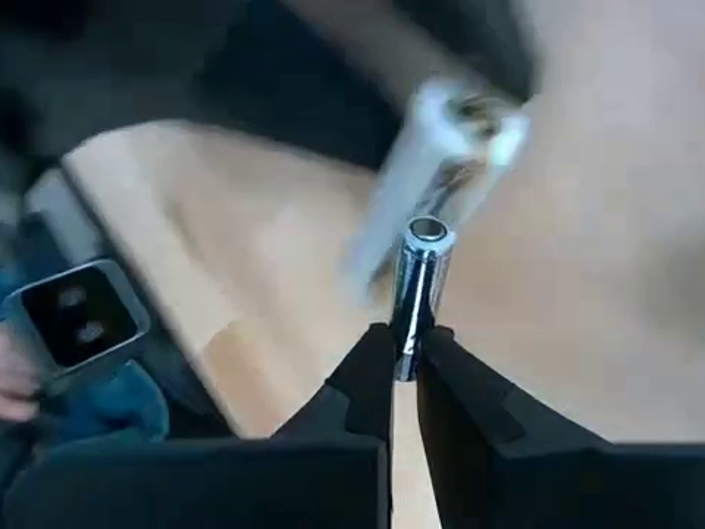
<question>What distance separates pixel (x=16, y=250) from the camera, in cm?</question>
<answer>22.6 centimeters</answer>
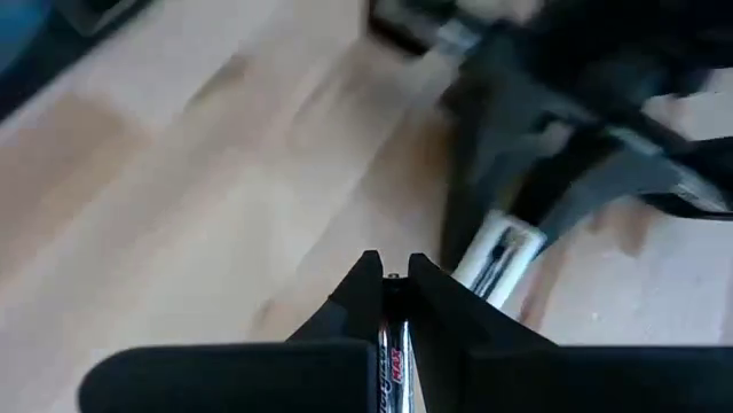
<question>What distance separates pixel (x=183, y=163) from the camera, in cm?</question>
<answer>15.9 centimeters</answer>
